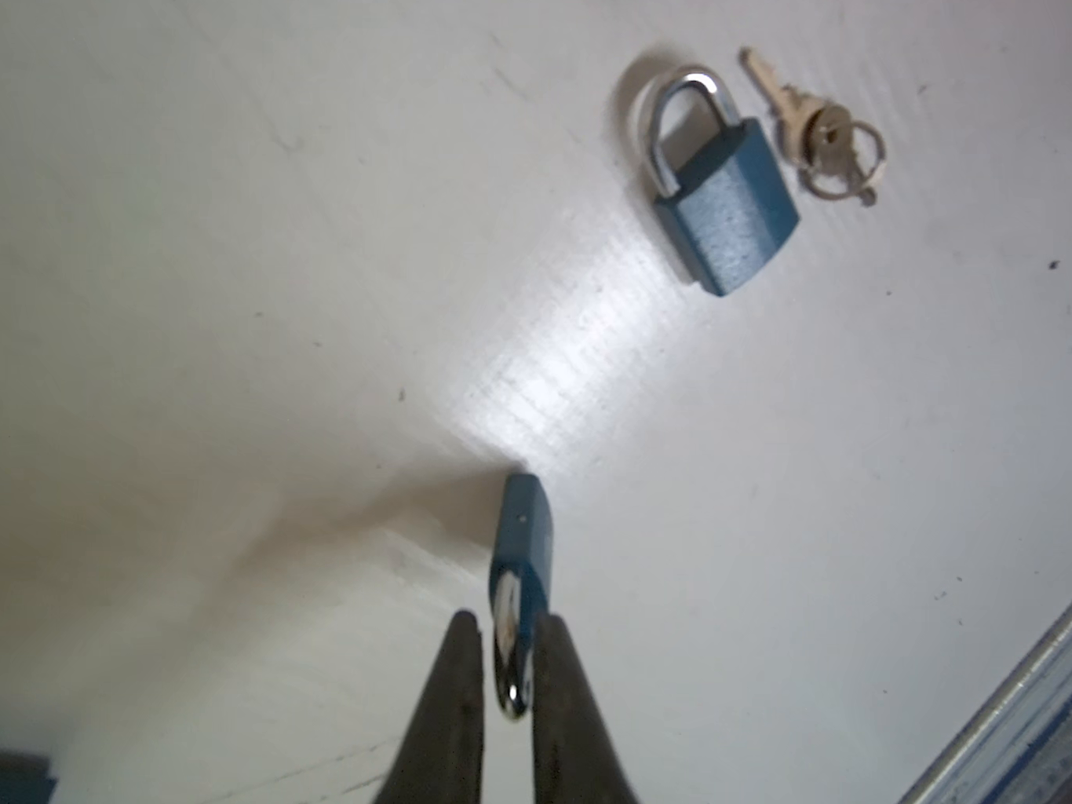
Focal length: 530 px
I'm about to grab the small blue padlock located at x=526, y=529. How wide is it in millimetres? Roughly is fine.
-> 11 mm
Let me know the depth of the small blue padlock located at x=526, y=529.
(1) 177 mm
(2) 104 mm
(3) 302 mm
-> (2) 104 mm
